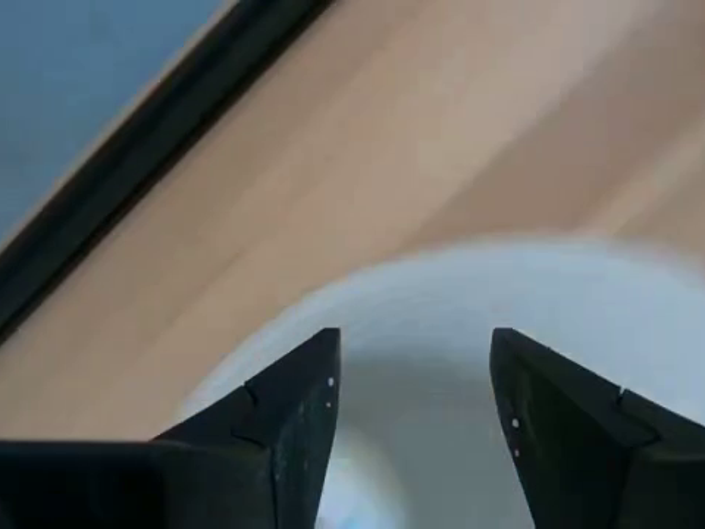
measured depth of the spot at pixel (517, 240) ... 19.0cm
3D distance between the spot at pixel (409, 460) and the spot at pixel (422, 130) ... 13.4cm
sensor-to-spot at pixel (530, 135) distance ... 19.0cm
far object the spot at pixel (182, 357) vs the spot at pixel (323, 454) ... the spot at pixel (182, 357)
